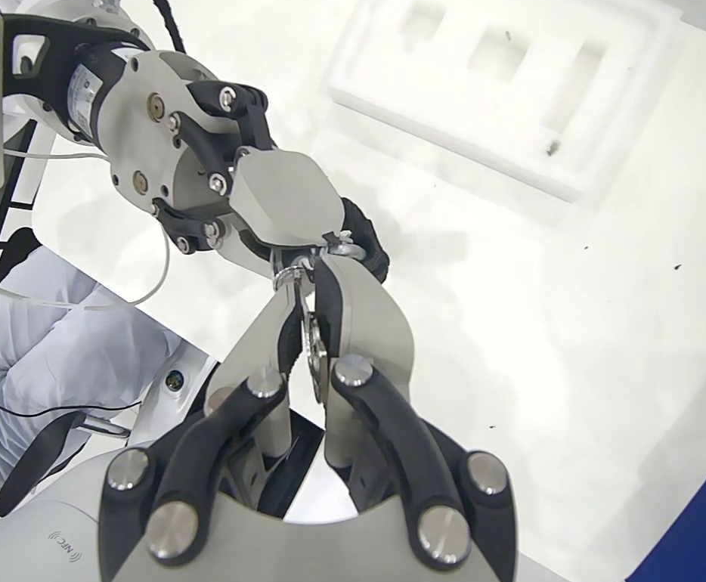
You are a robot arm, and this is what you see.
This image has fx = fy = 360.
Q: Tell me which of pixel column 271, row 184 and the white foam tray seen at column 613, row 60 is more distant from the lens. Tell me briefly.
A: The white foam tray seen at column 613, row 60, I'd say.
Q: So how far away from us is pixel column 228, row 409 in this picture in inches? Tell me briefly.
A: It's about 3.0 inches away.
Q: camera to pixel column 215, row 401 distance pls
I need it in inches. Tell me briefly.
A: Estimated at 3.2 inches.
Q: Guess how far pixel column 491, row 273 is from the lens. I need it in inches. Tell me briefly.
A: Approximately 16.8 inches.
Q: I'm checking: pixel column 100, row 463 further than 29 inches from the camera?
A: no
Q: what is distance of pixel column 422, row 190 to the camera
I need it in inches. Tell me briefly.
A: Around 17.2 inches.
